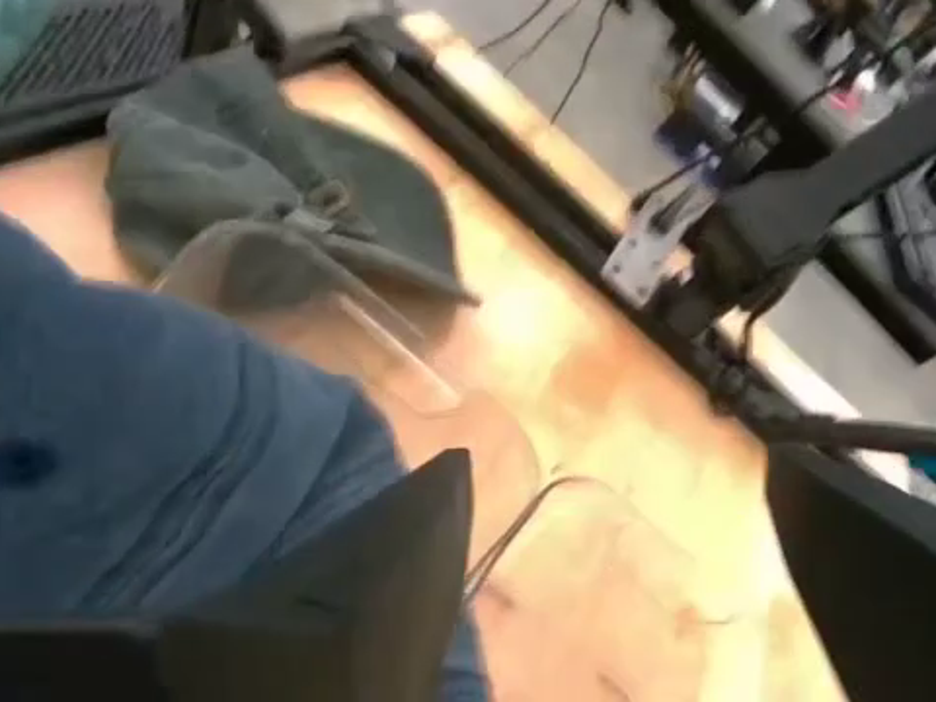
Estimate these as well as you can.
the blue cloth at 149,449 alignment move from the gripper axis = left 11.3 cm / down 2.1 cm
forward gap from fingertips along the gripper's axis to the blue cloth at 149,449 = 4.5 cm
